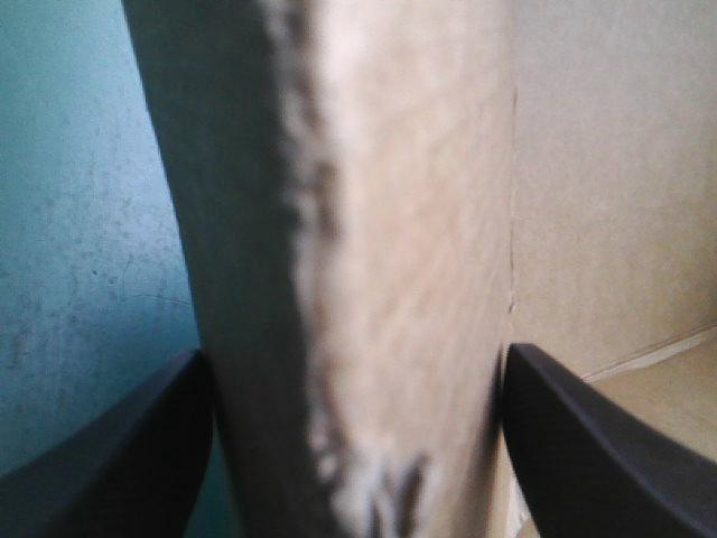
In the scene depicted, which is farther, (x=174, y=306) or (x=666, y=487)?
(x=174, y=306)

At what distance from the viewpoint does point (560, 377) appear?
0.327 ft

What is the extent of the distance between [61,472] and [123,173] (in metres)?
0.285

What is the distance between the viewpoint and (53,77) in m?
0.329

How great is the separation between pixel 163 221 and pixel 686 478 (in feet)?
1.013

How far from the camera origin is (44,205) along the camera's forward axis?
1.012ft

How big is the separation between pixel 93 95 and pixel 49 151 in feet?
0.145

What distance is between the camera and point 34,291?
0.970ft

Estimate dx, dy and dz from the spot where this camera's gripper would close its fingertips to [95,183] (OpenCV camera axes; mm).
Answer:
(-151, -65, 203)

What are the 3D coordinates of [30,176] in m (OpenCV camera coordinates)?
(-0.179, -0.036, 0.310)

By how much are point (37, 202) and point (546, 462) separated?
11.86 inches

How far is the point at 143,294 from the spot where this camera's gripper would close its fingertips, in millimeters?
232

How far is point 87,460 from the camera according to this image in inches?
2.99

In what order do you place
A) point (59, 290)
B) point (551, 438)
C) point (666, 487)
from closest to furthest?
point (666, 487) → point (551, 438) → point (59, 290)

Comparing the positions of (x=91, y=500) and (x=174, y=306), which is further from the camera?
(x=174, y=306)

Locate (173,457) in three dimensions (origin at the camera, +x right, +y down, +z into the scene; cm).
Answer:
(-3.1, 3.7, 9.7)

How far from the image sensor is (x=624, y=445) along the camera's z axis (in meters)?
0.078

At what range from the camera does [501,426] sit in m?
0.123

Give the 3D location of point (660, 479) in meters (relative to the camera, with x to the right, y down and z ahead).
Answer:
(0.038, 0.029, 0.069)

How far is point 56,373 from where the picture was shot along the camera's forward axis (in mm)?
290

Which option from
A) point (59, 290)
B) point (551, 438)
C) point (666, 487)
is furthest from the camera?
point (59, 290)

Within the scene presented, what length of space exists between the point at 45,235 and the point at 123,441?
0.864 feet

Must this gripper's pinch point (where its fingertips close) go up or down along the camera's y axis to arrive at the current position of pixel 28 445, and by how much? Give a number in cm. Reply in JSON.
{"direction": "down", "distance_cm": 7.0}

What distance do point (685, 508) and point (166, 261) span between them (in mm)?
305

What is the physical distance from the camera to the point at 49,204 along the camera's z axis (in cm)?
31.0

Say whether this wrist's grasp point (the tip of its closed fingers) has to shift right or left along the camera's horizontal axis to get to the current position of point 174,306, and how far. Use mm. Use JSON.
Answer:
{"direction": "left", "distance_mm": 106}

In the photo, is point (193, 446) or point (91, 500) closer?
point (91, 500)
